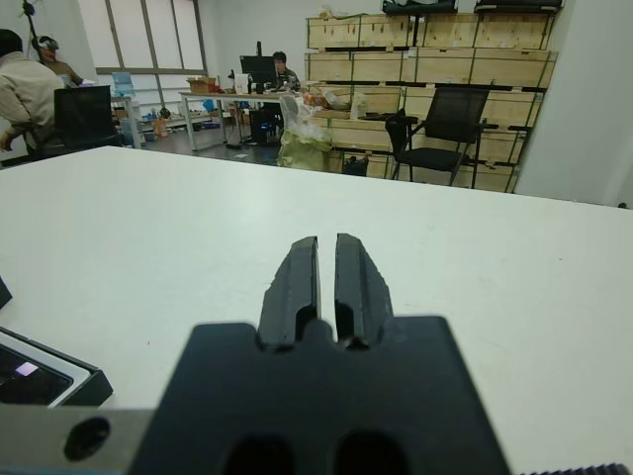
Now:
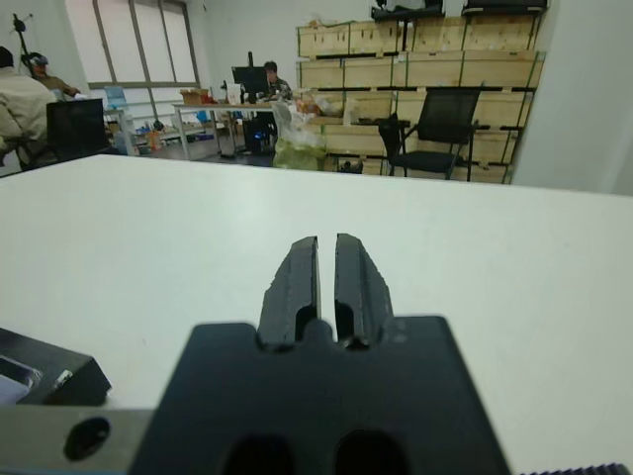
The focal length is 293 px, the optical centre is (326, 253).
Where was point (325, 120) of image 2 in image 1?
[332, 113]
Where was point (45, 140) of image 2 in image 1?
[52, 125]
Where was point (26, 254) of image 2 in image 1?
[33, 247]
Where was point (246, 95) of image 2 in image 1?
[254, 85]
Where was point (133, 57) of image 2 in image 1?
[141, 43]
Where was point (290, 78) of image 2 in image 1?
[298, 69]
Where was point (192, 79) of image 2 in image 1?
[200, 67]
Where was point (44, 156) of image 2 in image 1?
[50, 142]
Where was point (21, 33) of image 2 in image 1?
[30, 16]
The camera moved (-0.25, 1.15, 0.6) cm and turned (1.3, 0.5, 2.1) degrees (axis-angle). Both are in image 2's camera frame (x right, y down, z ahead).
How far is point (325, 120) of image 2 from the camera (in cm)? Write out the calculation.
Same point in image 1: (332, 113)
Lens distortion: small
With the camera's turn undone = (332, 113) rotated by (-1.3, -0.5, -2.1) degrees = (324, 121)
Parallax in x = 324 - 325 = -1 px, too small to triangulate
Estimated depth: about 276.1 cm
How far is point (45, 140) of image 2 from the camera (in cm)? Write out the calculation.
Same point in image 1: (52, 125)
Lens distortion: too large to triangulate
Estimated depth: about 180.6 cm
